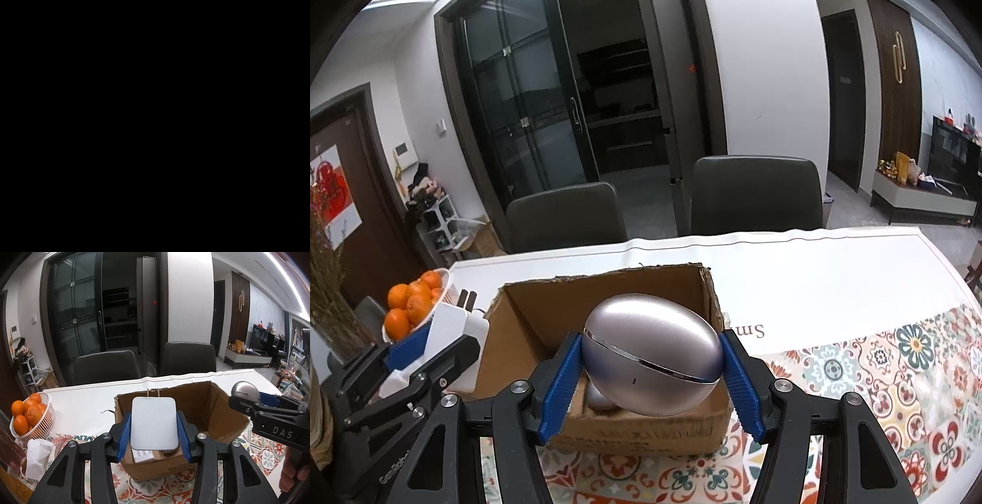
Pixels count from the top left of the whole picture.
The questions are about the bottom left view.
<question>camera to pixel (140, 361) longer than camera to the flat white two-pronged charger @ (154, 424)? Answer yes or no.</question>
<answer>yes</answer>
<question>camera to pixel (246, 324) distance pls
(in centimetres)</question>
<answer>195.7 centimetres</answer>
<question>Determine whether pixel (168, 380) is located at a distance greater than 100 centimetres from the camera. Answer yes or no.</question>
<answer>no</answer>
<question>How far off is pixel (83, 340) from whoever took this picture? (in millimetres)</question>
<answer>1215 millimetres</answer>
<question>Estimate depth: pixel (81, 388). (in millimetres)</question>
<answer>505 millimetres</answer>
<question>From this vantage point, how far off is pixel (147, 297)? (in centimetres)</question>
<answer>116.5 centimetres</answer>
